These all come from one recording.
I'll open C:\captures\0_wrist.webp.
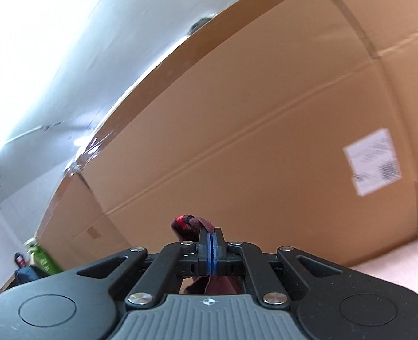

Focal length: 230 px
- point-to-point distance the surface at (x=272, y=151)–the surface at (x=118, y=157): 31cm
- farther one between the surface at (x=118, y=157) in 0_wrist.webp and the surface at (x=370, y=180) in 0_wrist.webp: the surface at (x=118, y=157) in 0_wrist.webp
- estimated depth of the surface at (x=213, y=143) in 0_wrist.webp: 35cm
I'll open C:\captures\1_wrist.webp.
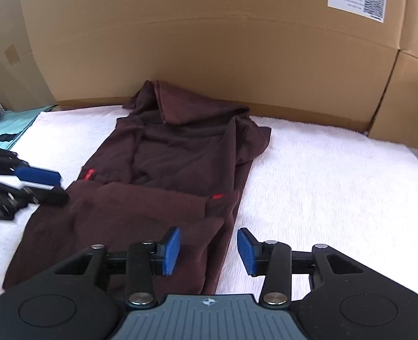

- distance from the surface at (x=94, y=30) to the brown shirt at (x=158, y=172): 27cm
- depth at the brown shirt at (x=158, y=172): 26cm
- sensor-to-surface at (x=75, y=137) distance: 37cm
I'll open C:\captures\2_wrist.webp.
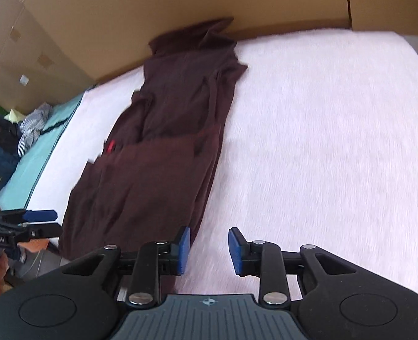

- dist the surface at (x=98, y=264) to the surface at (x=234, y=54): 37cm
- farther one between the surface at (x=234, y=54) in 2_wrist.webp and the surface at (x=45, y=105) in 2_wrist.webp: the surface at (x=45, y=105) in 2_wrist.webp
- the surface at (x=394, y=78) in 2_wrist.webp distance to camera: 21cm
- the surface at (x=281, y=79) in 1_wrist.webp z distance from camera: 31cm
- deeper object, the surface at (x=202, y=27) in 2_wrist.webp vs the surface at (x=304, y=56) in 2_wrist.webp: the surface at (x=202, y=27) in 2_wrist.webp
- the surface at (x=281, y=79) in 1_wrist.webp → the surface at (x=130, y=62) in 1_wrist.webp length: 25cm
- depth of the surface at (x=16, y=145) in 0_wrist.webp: 249cm
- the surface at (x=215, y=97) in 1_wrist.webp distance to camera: 36cm
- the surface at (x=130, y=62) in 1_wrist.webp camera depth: 34cm
